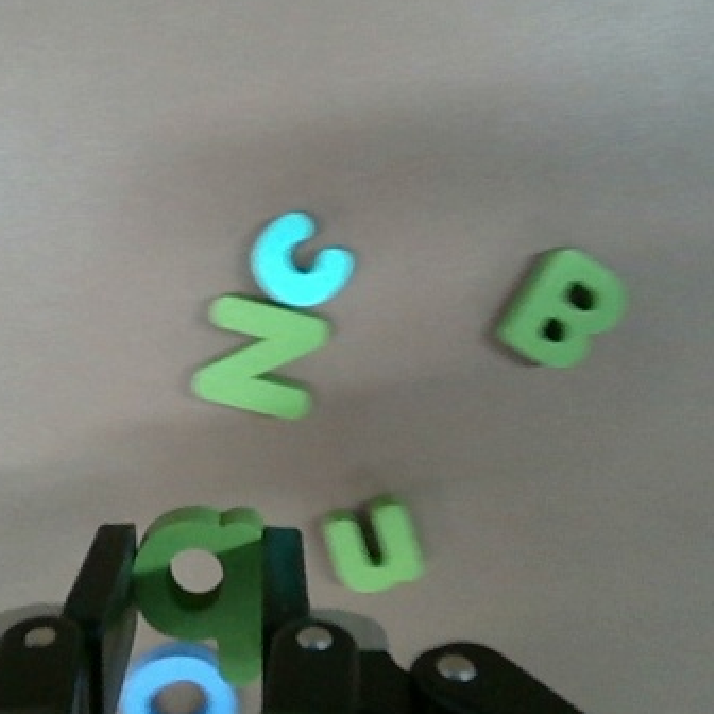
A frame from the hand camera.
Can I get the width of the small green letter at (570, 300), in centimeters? 2.5 centimeters
